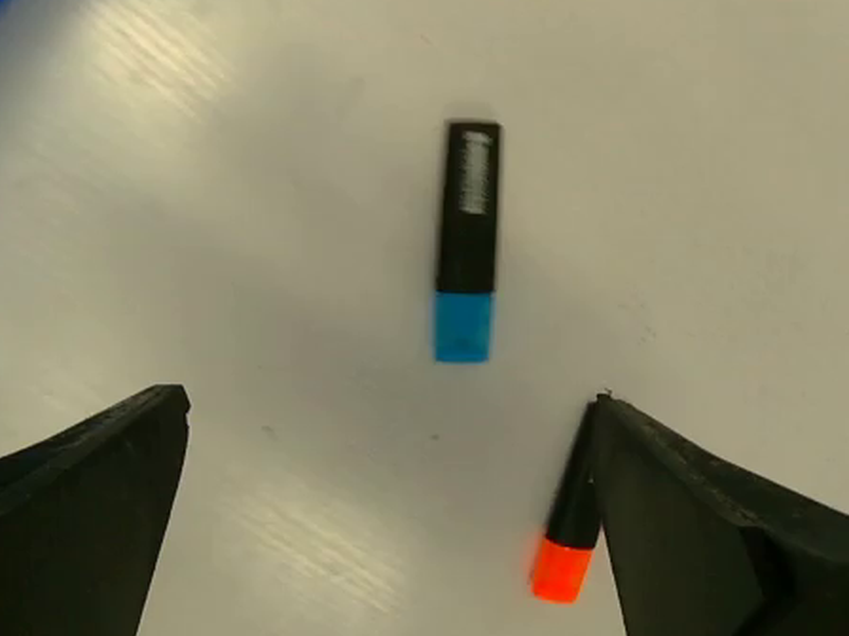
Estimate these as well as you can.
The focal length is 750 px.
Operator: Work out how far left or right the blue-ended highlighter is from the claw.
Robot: Right 0.027 m
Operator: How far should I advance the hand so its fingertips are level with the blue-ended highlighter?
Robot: 0.135 m
